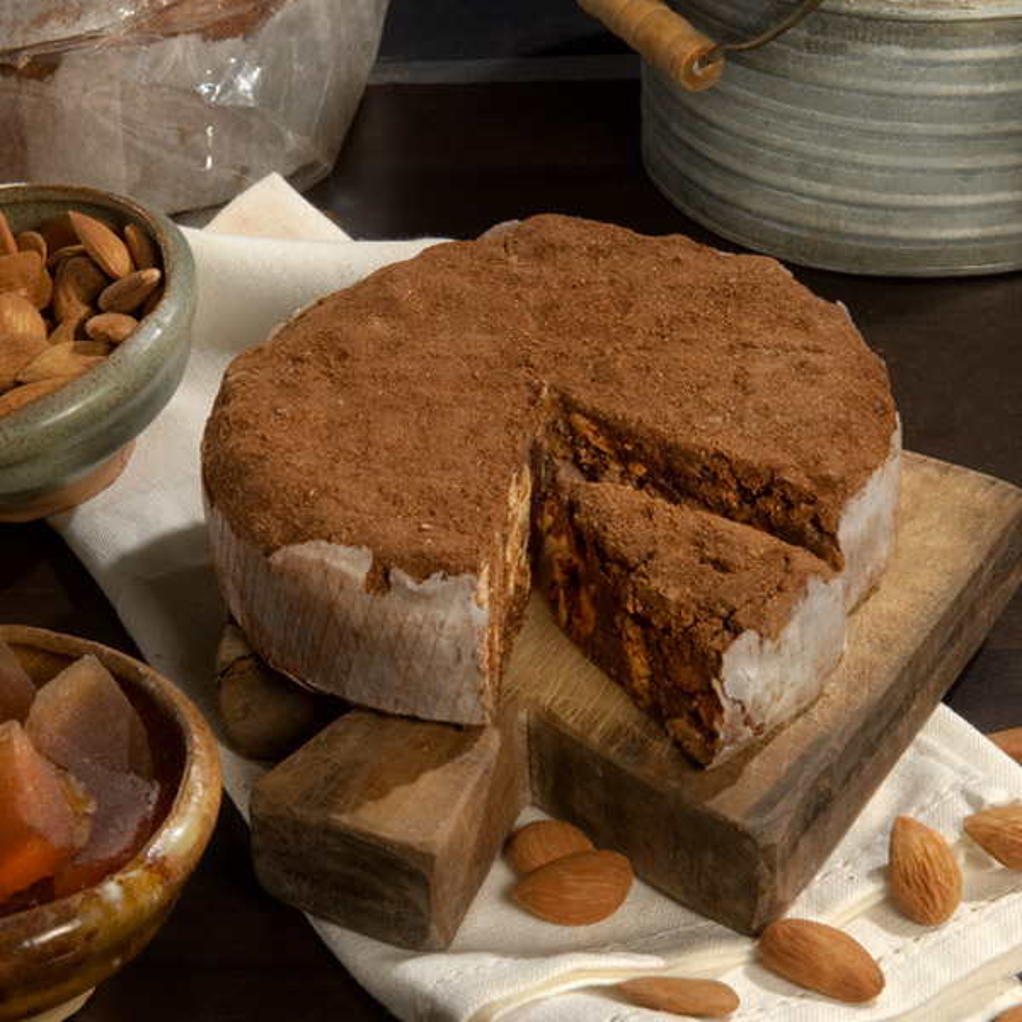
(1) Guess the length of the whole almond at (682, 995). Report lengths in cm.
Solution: 2.4 centimeters
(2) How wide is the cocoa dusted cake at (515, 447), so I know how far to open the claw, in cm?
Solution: 15.1 centimeters
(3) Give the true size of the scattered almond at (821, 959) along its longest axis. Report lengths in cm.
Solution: 2.6 centimeters
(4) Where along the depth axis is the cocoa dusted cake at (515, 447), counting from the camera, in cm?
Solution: 54.7 centimeters
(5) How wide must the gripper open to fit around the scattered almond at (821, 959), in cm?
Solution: 1.3 centimeters
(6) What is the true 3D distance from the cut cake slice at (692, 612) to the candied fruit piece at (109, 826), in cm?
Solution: 12.5 centimeters
